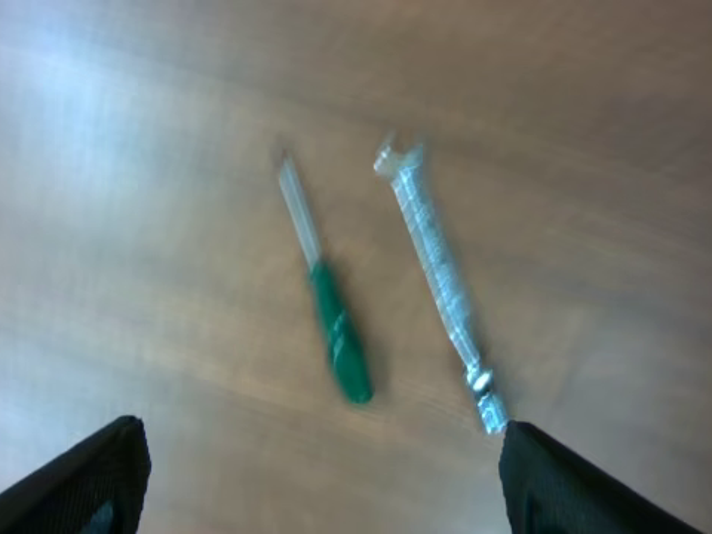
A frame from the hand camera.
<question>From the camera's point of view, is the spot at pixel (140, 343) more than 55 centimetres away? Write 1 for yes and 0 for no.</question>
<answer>0</answer>
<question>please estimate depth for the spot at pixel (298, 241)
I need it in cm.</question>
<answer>Approx. 24.5 centimetres.</answer>
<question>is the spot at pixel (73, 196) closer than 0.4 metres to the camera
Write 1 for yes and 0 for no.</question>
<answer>1</answer>
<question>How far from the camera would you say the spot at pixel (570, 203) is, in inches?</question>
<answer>Approx. 9.3 inches.</answer>
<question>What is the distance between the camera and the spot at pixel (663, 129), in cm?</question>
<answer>Approx. 23.0 centimetres.</answer>
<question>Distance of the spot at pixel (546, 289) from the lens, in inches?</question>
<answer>Approx. 9.5 inches.</answer>
